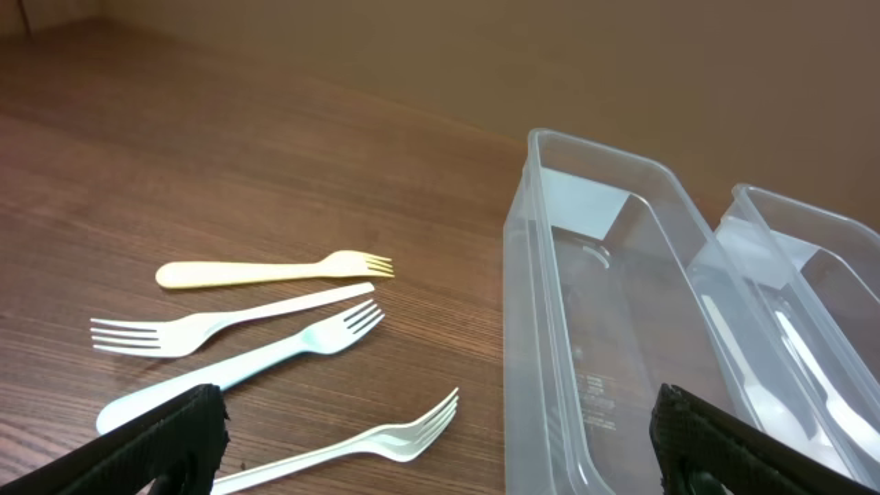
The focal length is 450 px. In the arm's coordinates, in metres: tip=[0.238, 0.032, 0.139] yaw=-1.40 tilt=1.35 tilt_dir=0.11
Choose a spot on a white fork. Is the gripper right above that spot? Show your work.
White fork: pixel (327, 336)
Where the gripper would land: below the picture
Offset right in the picture ≈ -0.036 m
Offset up in the picture ≈ 0.134 m
Picture right, in the arm's axes = (cos(yaw), sin(yaw)) = (cos(-1.40), sin(-1.40)) = (0.170, -0.985)
Picture up, in the arm's axes = (-sin(yaw), cos(yaw)) = (0.985, 0.170)
Move = offset right × picture right + offset up × picture up = -0.036 × (0.170, -0.985) + 0.134 × (0.985, 0.170) = (0.126, 0.058) m
Target = tip + move = (0.238, 0.032) + (0.126, 0.058) = (0.364, 0.090) m
Distance to move = √(0.126² + 0.058²) = 0.139 m
Lined up (within 0.02 m)? 0.139 ≥ 0.02, so no
